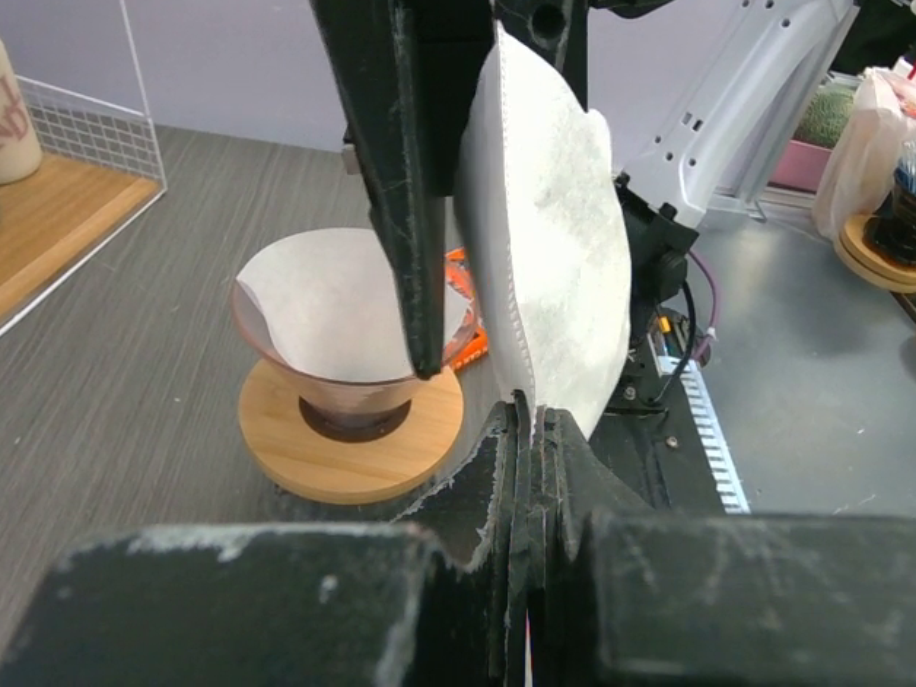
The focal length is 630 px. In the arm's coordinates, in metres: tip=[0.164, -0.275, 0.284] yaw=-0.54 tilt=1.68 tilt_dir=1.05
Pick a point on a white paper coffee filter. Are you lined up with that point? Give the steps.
White paper coffee filter: at (315, 279)
Where the gripper would land if lowered vertically: (531, 415)
Gap right in the picture ~ -0.094 m
Gap up in the picture ~ 0.157 m
Picture right, in the arm's axes = (cos(yaw), sin(yaw)) = (cos(-0.54), sin(-0.54)) = (0.858, -0.514)
Picture up, in the arm's axes = (-sin(yaw), cos(yaw)) = (0.514, 0.858)
Move = gap right * picture right + gap up * picture up = -0.094 * (0.858, -0.514) + 0.157 * (0.514, 0.858) = (0.000, 0.183) m
Target = tip + move = (0.164, -0.275) + (0.000, 0.183) = (0.164, -0.092) m
Distance to move = sqrt(0.000**2 + 0.183**2) = 0.183 m
Lined up (within 0.02 m)? 0.183 >= 0.02, so no
